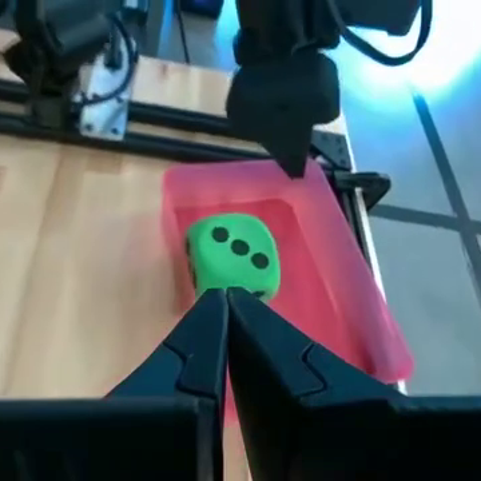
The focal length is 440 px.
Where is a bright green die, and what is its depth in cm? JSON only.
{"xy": [231, 251], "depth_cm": 39.6}
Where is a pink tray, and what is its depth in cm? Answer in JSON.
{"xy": [330, 301], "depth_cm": 48.6}
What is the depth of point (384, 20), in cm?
26.5
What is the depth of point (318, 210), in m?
0.51
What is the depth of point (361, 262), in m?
0.45
